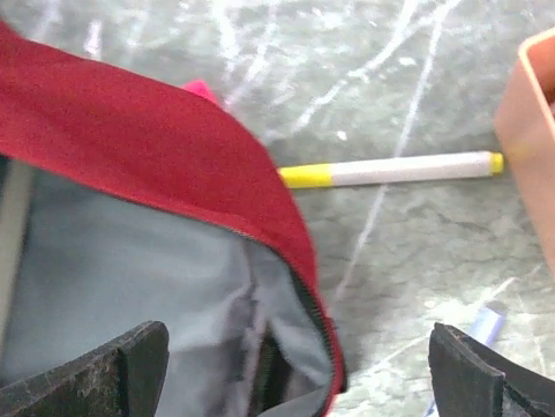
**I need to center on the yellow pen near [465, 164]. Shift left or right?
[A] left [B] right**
B

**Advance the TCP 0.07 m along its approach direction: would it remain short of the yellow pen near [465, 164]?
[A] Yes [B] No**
A

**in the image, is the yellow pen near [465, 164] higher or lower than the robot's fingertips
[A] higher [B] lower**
A

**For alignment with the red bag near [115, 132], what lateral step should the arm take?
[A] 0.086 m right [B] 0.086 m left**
B

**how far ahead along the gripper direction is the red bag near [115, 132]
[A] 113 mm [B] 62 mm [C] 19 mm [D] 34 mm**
A

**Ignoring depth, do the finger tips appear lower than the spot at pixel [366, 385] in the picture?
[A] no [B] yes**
A

